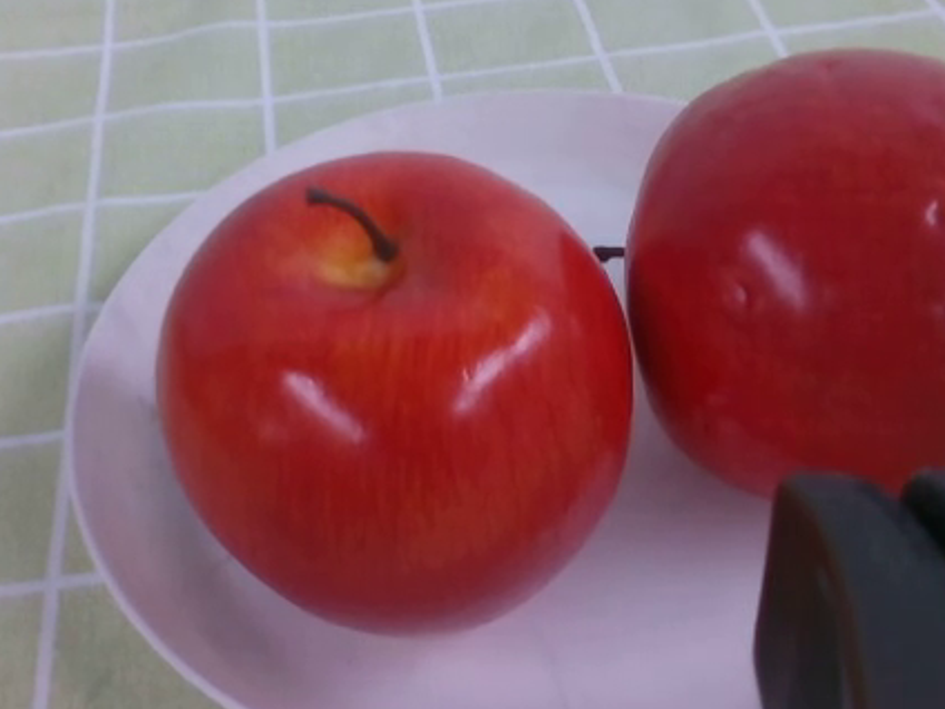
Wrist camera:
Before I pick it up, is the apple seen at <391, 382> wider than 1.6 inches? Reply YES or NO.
YES
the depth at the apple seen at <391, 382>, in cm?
approx. 19.9 centimetres
